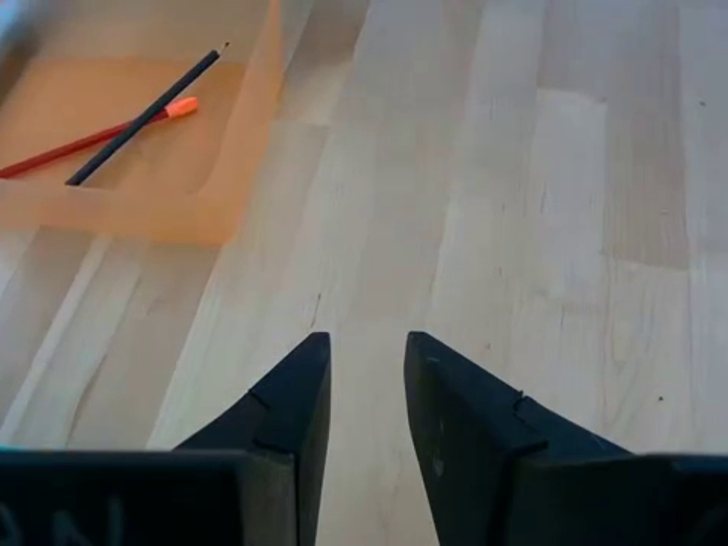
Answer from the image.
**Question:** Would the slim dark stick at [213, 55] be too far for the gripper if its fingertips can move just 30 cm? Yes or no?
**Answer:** yes

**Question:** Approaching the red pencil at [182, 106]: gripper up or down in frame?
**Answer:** up

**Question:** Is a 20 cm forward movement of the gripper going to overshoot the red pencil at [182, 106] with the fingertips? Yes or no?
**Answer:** no

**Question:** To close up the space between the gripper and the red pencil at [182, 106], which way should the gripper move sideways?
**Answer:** left

